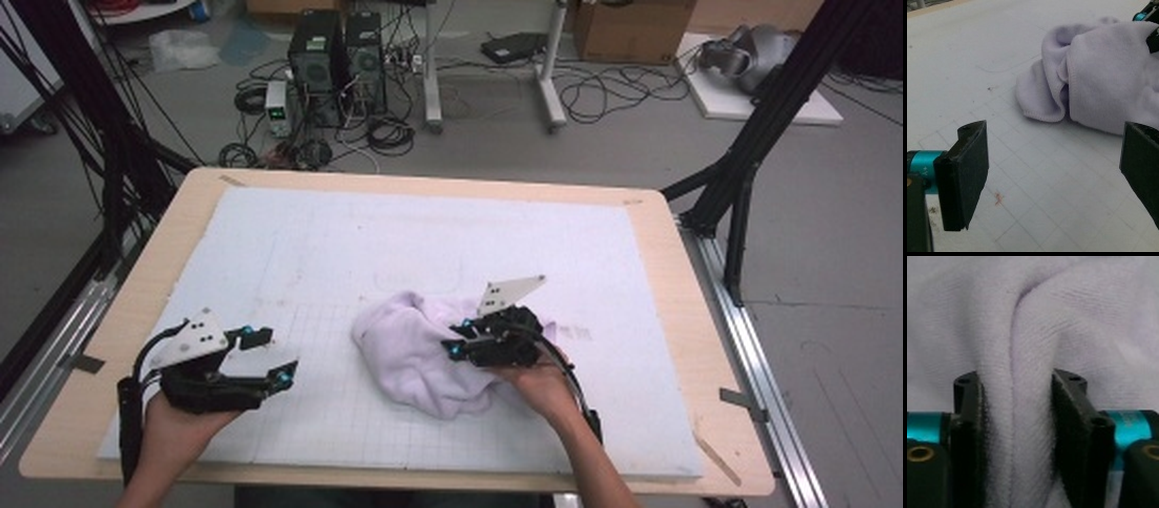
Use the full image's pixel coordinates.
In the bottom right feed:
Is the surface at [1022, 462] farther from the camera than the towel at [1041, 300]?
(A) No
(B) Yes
(A)

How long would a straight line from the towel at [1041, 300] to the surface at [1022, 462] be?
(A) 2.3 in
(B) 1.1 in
(A)

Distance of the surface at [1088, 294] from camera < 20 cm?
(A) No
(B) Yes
(B)

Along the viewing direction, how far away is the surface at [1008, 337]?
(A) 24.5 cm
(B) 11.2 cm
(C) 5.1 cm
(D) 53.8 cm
(B)

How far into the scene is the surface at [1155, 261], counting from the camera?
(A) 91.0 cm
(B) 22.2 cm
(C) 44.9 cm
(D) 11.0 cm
(B)

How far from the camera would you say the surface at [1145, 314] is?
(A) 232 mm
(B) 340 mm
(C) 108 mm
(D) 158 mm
(D)

